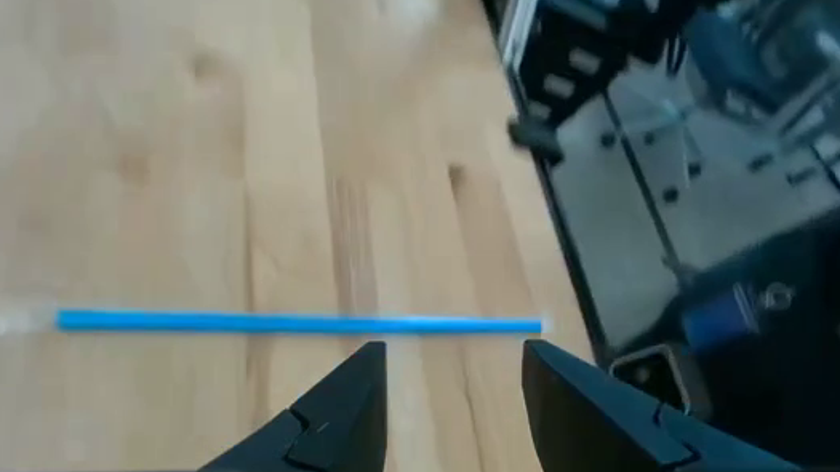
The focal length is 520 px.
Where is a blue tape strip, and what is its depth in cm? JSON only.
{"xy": [296, 322], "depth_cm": 25.3}
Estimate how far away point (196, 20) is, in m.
0.315
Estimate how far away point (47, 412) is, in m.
0.189
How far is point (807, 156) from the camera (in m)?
2.426
